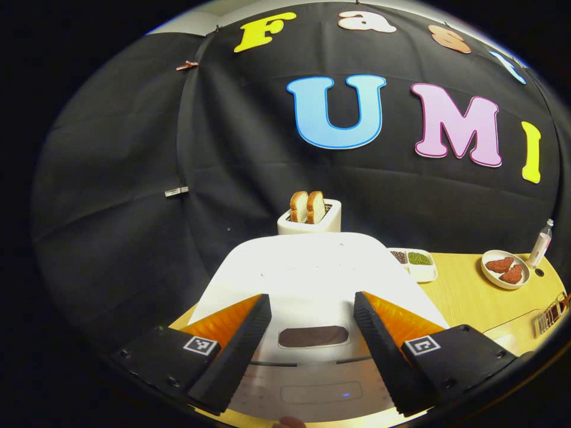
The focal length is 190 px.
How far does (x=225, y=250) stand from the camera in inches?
33.19

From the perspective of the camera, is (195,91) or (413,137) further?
(195,91)

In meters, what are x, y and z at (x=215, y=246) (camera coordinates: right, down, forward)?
(-0.328, 0.170, 0.832)

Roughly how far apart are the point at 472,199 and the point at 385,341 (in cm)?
64.9

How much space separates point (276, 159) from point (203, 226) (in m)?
0.472

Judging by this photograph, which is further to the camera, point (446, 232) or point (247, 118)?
point (247, 118)

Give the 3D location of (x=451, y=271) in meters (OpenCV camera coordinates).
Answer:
(0.448, 0.182, 0.348)

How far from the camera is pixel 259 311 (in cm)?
12.3

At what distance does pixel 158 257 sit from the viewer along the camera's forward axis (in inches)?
25.39

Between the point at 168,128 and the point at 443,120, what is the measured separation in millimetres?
1021

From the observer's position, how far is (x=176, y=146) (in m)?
0.682

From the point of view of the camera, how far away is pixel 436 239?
502 millimetres

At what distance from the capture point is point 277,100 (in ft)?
1.798

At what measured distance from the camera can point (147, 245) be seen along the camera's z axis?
0.601m

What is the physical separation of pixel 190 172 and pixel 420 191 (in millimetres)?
881

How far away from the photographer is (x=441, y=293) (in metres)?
0.291
